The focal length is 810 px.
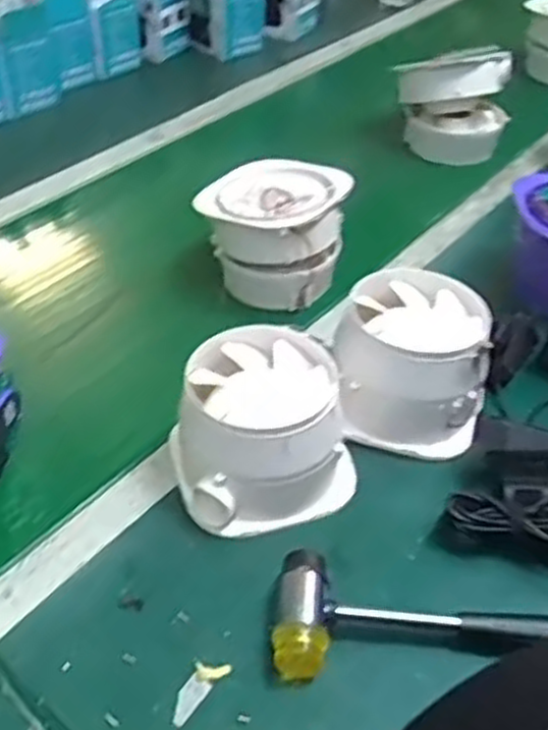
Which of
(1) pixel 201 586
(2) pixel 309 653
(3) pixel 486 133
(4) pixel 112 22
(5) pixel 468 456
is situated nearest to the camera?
(2) pixel 309 653

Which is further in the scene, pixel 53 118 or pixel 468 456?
pixel 53 118

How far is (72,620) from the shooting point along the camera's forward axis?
1.823ft

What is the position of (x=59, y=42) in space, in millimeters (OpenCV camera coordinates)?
(-309, -466, 1132)

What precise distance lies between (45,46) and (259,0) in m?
0.39

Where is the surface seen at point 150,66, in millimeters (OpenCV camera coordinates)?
(-207, -500, 1322)

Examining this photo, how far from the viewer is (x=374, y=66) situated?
1.59 metres

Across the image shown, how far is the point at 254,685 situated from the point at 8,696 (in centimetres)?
15.4

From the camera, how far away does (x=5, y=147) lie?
1231mm

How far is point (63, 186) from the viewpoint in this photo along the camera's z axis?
0.98 metres

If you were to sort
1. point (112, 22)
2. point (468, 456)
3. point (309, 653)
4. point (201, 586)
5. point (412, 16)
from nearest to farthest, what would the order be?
point (309, 653) → point (201, 586) → point (468, 456) → point (112, 22) → point (412, 16)

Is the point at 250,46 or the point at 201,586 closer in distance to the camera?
the point at 201,586

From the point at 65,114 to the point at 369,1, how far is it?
0.68m

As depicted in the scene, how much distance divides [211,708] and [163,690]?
0.03m

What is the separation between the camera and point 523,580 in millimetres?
600

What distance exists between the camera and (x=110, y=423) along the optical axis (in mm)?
1512

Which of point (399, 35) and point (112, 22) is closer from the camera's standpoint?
point (112, 22)

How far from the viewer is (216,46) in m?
1.32

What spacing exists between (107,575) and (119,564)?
0.01 m

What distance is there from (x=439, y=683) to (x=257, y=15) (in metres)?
1.12

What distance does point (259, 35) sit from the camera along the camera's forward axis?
4.400 ft

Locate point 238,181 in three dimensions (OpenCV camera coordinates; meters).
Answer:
(-0.037, -0.191, 0.831)

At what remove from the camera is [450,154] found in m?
1.08
